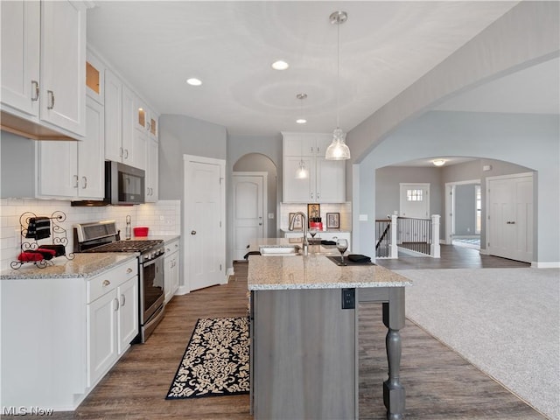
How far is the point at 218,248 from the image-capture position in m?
5.11

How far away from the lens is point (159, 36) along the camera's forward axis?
96.7 inches

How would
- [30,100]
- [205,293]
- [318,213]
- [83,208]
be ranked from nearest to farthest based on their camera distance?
[30,100], [83,208], [205,293], [318,213]

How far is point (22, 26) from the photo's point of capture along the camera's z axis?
61.2 inches

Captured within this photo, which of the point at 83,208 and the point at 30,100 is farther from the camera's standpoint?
the point at 83,208

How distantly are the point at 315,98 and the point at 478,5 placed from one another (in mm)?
2012

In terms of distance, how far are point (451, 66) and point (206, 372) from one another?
3.47 metres

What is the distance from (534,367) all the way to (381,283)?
74.3 inches

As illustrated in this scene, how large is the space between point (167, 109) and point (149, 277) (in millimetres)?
2566

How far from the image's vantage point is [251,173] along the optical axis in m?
7.54

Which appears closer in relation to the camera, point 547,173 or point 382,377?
point 382,377

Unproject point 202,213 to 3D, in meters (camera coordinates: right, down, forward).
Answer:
(-1.27, 0.06, 4.87)

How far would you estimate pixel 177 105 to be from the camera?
418 centimetres

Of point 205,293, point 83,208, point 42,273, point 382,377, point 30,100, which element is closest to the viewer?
point 30,100

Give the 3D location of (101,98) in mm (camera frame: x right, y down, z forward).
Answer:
(-1698, -1059, 2812)

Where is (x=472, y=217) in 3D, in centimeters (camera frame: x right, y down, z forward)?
(791, 31, 1221)

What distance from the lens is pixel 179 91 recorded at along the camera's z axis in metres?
3.66

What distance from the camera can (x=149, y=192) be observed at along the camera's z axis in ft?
13.6

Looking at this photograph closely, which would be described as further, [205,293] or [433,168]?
[433,168]

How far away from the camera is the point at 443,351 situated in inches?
109

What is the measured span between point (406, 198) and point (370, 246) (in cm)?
585

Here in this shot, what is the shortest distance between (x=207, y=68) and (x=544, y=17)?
270cm

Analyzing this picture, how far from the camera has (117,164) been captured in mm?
3016
